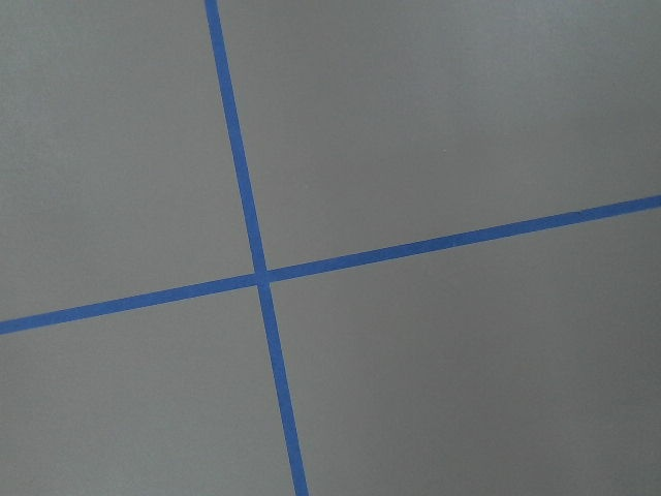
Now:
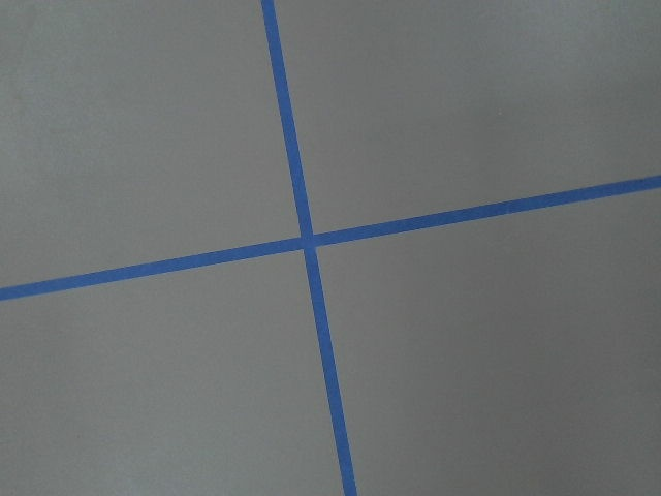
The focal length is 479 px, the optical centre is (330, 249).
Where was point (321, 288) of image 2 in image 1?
[276, 323]
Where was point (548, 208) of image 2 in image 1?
[493, 240]
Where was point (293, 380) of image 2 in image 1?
[249, 416]
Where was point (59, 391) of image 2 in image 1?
[9, 435]
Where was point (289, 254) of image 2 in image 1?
[243, 290]
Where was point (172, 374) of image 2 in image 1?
[127, 414]
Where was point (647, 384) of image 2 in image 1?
[590, 408]
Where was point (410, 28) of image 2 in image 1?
[358, 69]
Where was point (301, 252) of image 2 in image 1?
[255, 288]
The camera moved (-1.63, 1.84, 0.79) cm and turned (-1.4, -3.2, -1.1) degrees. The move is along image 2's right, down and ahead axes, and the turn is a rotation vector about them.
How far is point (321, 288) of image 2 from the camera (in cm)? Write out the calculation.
Same point in image 1: (276, 323)
Lens distortion: small
Corrected for the turn = (276, 323) rotated by (1.4, 3.2, 1.1) degrees = (302, 310)
Shift in y = 310 - 288 = 22 px
Pixels from centre = 310 - 249 = 61 px
Depth = (focal length · move down - pixels from centre · move ahead) / shift = (479 · 1.84 - 61 · 0.79) / 22 = (881.36 - 48.19) / 22 = 833.17 / 22 = 37.9 cm
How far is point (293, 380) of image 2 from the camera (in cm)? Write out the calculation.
Same point in image 1: (249, 416)
Lens distortion: small
Corrected for the turn = (249, 416) rotated by (1.4, 3.2, 1.1) degrees = (274, 400)
Shift in y = 400 - 380 = 20 px
Pixels from centre = 400 - 249 = 151 px
Depth = (focal length · move down - pixels from centre · move ahead) / shift = (479 · 1.84 - 151 · 0.79) / 20 = (881.36 - 119.29) / 20 = 762.07 / 20 = 38.1 cm
